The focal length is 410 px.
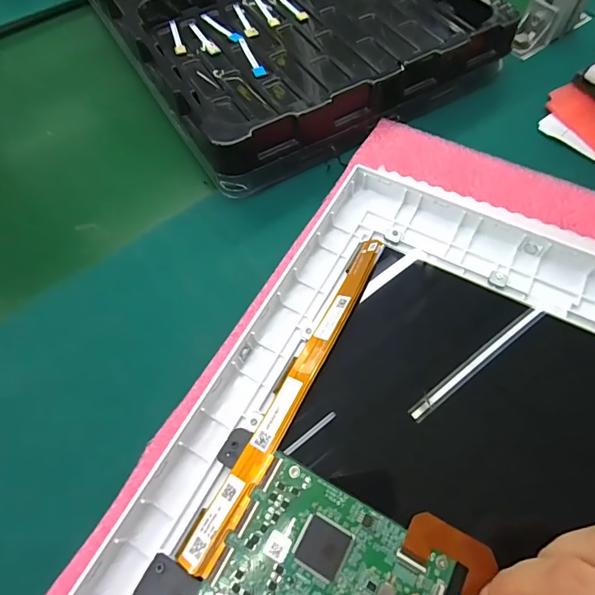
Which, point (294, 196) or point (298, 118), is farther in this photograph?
point (294, 196)

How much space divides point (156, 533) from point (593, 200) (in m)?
0.35

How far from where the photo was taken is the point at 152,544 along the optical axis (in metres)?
0.20

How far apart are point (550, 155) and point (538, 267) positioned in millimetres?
154

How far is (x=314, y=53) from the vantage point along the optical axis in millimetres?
386

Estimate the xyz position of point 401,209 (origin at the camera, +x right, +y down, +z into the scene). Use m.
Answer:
(0.073, -0.062, 0.282)

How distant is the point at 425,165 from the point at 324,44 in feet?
0.58

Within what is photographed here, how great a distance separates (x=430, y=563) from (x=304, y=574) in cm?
5.7

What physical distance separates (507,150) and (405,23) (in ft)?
0.54

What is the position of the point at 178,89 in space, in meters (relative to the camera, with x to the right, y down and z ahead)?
(-0.095, -0.165, 0.322)

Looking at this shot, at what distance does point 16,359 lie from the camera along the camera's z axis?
399mm

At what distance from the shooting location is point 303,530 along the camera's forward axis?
18.9 cm

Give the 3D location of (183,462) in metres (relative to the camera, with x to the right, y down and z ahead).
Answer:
(-0.060, 0.087, 0.212)

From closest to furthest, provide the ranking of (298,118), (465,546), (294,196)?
(465,546)
(298,118)
(294,196)

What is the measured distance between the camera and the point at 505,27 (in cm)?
35.3

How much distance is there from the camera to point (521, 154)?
0.35 metres

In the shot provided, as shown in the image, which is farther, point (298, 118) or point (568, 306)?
point (298, 118)

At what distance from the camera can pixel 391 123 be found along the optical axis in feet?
1.11

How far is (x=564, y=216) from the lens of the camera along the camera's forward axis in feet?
0.95

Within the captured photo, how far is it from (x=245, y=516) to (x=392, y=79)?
328 millimetres

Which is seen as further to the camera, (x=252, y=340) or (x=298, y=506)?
(x=252, y=340)

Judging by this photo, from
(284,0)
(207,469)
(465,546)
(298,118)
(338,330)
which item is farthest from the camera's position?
(284,0)

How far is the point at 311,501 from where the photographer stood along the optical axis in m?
0.20
